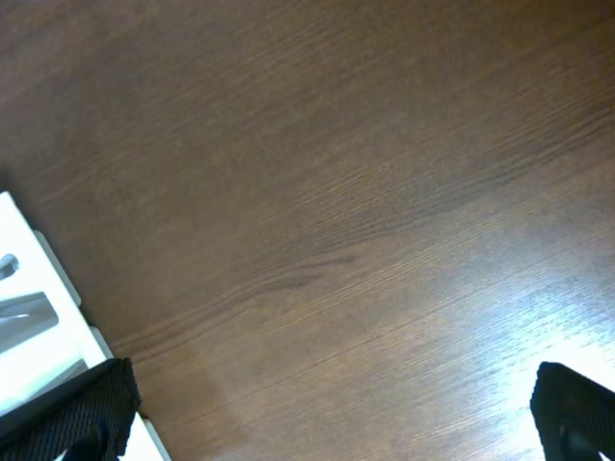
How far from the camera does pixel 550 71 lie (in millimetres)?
347

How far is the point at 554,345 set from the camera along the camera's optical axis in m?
0.368

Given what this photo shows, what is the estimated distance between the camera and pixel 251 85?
0.372 metres

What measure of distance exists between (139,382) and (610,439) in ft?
1.367

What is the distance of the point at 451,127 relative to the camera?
0.359 metres

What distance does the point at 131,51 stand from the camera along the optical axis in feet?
1.243

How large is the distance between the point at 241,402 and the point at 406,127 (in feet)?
0.980

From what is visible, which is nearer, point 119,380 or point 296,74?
point 119,380

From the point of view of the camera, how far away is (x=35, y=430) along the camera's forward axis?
67 mm

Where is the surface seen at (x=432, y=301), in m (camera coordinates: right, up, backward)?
(0.115, -0.065, -0.374)

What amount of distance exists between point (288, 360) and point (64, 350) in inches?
8.31

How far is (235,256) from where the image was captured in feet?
1.271

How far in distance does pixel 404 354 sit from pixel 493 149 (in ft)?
0.664

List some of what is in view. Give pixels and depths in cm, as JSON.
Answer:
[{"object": "wooden table", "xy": [411, 192], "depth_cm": 36.7}]

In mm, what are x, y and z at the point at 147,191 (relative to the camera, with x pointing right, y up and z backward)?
(-146, 36, -389)

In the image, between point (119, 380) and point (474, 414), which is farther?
point (474, 414)

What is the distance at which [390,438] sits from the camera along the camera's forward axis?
39.0 cm
